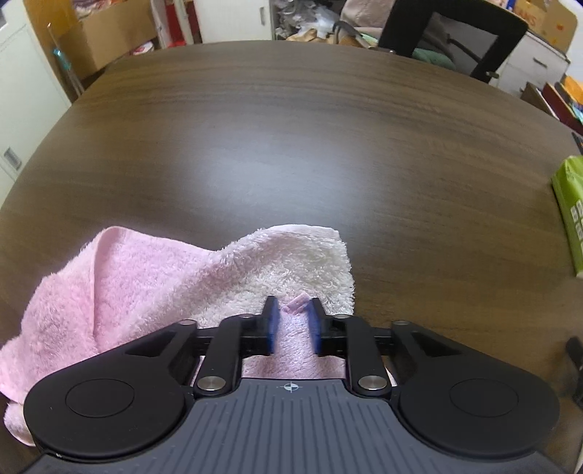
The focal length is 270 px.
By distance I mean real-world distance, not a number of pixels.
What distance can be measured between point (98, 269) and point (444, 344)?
0.736 ft

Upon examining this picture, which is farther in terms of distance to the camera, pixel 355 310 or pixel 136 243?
pixel 136 243

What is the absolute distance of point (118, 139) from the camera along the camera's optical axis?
257 mm

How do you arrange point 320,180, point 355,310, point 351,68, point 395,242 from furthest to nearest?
point 351,68, point 320,180, point 395,242, point 355,310

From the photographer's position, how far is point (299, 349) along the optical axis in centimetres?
13.8

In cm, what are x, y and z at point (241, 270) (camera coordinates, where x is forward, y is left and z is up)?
(16.6, 3.1, -1.7)

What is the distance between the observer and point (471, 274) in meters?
0.173

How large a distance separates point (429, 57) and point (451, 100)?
53.1 cm

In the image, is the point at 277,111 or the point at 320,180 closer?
the point at 320,180

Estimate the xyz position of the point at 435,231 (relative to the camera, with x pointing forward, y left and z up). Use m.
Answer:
(0.191, -0.110, 0.009)

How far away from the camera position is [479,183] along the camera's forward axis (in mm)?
213

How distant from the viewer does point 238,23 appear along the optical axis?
1.029 meters

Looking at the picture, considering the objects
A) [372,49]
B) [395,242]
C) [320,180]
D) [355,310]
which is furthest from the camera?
[372,49]

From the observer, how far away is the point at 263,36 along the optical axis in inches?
42.82

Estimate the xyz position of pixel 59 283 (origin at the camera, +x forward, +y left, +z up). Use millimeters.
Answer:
(160, 189, -33)

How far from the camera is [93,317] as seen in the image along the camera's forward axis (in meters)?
0.156

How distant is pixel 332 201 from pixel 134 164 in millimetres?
197

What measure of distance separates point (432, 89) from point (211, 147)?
0.941ft

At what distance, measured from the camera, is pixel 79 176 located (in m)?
0.235

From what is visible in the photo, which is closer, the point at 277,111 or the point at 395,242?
the point at 395,242

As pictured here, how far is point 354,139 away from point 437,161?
0.082 m

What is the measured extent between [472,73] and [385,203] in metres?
0.800

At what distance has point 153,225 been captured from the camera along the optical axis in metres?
0.200
